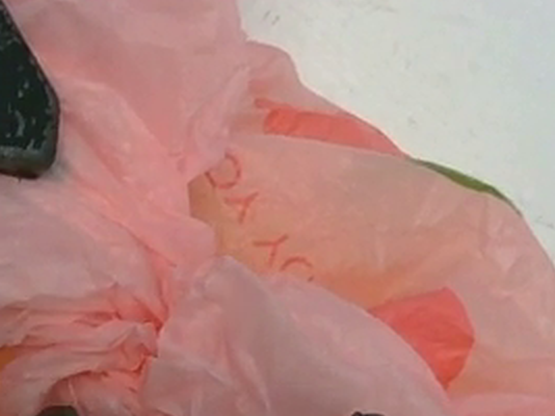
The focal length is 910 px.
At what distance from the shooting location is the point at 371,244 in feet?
0.619

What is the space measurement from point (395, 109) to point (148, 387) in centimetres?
17.6

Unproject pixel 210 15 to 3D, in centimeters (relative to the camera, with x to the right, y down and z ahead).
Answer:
(-1.2, -3.3, 16.4)

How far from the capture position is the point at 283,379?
146 millimetres

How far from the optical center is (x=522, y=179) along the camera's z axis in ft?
1.002

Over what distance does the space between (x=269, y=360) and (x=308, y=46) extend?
0.164 m

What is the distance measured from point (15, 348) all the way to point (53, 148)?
0.108ft

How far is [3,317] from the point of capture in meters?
0.141

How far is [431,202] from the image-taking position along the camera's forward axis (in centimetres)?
19.4

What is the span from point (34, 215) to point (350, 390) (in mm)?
59

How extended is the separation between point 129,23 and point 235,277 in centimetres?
4.6

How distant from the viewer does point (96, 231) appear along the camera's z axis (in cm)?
14.6

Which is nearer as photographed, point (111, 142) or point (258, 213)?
point (111, 142)

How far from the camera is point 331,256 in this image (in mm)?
186

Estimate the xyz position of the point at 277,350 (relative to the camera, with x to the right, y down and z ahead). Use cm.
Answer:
(0.0, 2.4, 14.7)

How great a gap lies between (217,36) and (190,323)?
52mm

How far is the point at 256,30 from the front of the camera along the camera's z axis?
0.288 metres

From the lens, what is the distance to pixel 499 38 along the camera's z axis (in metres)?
0.317

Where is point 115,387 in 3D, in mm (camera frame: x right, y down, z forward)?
(-26, 29, 143)
